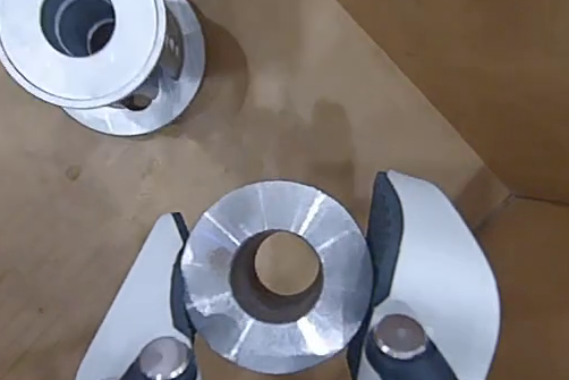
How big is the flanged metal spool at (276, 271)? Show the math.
Physical size ≈ 3.7 cm
Opposite edges: (260, 181), (295, 371)
Apparent size = √((295 - 260)² + (371 - 181)²) = 193 px
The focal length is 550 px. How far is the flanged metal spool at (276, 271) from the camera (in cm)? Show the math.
Distance from the camera = focal length · physical size / apparent size = 550 · 3.7 / 193 = 10.5 cm
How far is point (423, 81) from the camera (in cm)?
20.7
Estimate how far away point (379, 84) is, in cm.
21.4
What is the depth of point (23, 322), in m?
0.212
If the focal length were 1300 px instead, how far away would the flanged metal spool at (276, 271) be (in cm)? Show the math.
Distance from the camera = focal length · physical size / apparent size = 1300 · 3.7 / 193 = 24.9 cm
